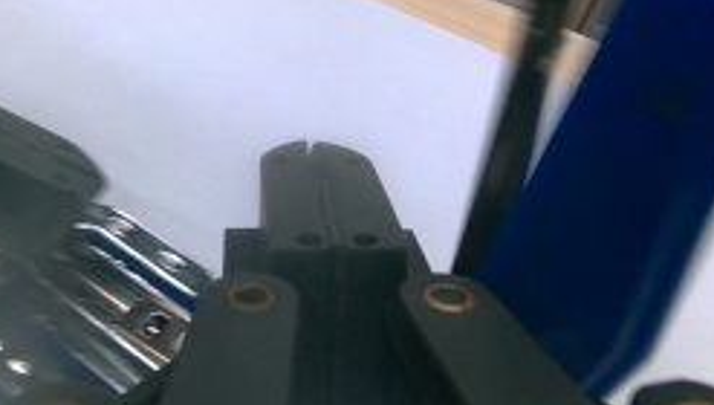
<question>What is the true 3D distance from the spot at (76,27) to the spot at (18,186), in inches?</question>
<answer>It's about 6.0 inches.</answer>
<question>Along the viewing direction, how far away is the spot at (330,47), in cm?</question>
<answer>The camera is 27.6 centimeters from the spot at (330,47).</answer>
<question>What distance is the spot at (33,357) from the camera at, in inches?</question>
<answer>Roughly 5.1 inches from the viewpoint.</answer>
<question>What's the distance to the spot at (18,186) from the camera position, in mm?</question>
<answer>118 millimeters from the camera.</answer>
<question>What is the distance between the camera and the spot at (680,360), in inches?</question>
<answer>I'd estimate 8.0 inches.</answer>
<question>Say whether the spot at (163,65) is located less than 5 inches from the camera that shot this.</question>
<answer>Nope.</answer>
